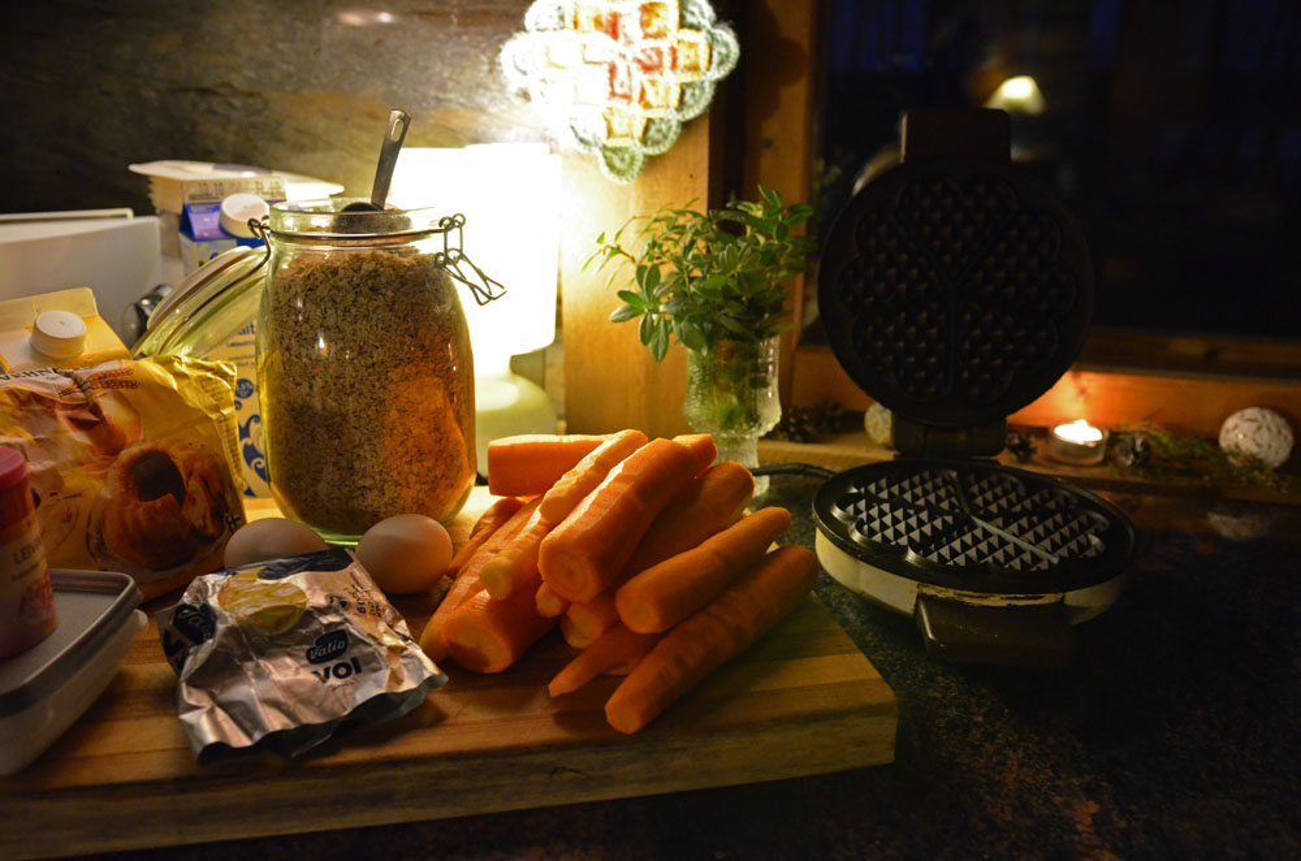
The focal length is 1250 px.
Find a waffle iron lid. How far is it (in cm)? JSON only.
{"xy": [954, 280], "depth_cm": 85.5}
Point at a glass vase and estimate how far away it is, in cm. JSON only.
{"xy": [734, 397], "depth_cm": 95.3}
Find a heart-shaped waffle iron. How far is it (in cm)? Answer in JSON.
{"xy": [950, 389], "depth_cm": 85.6}
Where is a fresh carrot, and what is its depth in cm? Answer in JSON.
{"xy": [714, 636], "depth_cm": 69.6}
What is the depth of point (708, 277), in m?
0.904
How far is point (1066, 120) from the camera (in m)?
1.051
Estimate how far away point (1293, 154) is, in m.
1.014
